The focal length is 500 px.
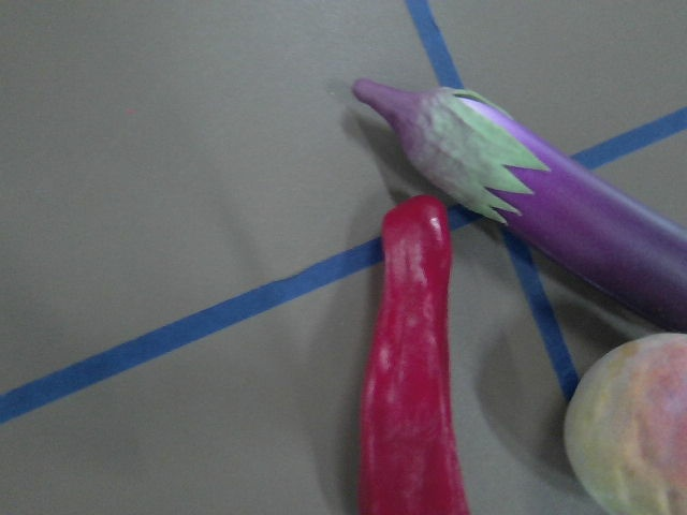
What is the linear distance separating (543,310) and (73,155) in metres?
0.20

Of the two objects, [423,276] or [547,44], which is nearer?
[423,276]

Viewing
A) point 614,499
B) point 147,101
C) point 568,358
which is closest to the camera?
point 614,499

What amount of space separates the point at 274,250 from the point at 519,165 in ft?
0.33

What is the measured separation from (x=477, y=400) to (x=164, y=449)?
0.422ft

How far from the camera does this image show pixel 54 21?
19.0 cm

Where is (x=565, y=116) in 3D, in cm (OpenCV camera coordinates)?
(10.1, -6.5, 22.7)

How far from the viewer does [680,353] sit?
17.3 cm

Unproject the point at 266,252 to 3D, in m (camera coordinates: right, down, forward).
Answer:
(-0.031, -0.003, 0.201)

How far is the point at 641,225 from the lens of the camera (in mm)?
193

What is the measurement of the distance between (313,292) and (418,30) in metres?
0.12

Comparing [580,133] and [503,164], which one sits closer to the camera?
[503,164]

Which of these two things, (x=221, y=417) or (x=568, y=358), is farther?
(x=568, y=358)

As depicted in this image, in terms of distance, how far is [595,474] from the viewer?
0.587 ft

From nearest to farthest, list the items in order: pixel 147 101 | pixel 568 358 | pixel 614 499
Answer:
pixel 614 499
pixel 147 101
pixel 568 358

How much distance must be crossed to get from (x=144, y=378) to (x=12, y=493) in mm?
61

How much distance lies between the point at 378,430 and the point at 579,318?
0.11m

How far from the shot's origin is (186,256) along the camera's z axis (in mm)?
195

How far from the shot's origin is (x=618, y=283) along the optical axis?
0.655 ft

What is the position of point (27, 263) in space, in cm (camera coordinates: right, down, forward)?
(-11.8, 0.1, 18.5)

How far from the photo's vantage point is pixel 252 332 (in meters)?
0.20

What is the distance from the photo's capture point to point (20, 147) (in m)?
0.19

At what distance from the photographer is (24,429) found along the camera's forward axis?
182 mm
